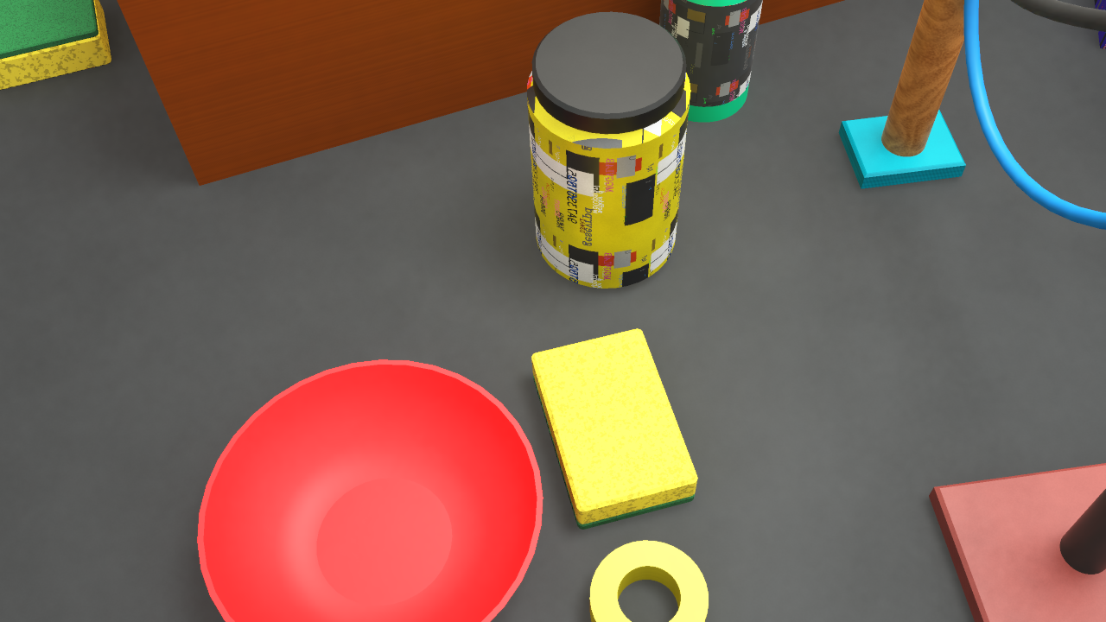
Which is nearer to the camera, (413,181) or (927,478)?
(927,478)

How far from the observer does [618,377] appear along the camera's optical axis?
2.010ft

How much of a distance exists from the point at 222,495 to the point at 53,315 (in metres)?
0.21

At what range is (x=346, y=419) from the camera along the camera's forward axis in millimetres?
606

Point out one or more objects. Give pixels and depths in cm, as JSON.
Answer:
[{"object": "sponge", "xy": [613, 428], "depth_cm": 59.4}, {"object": "bowl", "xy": [371, 502], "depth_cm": 59.7}]

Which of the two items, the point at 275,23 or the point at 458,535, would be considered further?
the point at 275,23

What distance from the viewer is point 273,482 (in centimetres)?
58.8

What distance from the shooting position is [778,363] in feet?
2.12

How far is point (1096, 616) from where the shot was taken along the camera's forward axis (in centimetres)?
53.9

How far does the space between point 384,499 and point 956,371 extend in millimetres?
340

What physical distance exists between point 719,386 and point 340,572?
239 millimetres

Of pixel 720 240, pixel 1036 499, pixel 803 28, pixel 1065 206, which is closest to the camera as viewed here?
pixel 1065 206

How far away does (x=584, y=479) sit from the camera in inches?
22.71

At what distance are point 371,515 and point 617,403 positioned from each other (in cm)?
14.8

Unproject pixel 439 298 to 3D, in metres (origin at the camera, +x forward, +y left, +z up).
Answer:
(0.679, 0.071, 0.008)

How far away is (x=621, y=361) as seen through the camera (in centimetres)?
61.8

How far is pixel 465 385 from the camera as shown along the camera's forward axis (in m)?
0.59

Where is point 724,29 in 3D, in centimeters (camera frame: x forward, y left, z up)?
(69.2, -10.9, 17.9)
